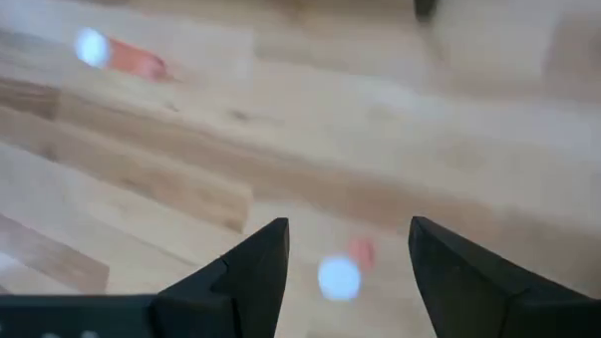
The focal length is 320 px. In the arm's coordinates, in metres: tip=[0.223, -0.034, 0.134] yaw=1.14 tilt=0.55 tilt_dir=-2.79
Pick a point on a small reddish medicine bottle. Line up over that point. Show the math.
Small reddish medicine bottle: pixel (105, 53)
Spot straight below the gripper: (411, 204)
Error right in the picture ≈ -0.346 m
Error up in the picture ≈ 0.167 m
Picture right, in the arm's axes = (cos(yaw), sin(yaw)) = (cos(1.14), sin(1.14)) = (0.418, 0.909)
Picture up, in the arm's axes = (-sin(yaw), cos(yaw)) = (-0.909, 0.418)
Move = error right × picture right + error up × picture up = -0.346 × (0.418, 0.909) + 0.167 × (-0.909, 0.418) = (-0.296, -0.245) m
Target = tip + move = (0.223, -0.034) + (-0.296, -0.245) = (-0.073, -0.279) m
Length of the move = √((-0.296)² + (-0.245)²) = 0.384 m
Lined up before moving (within 0.02 m)? 0.384 ≥ 0.02, so no
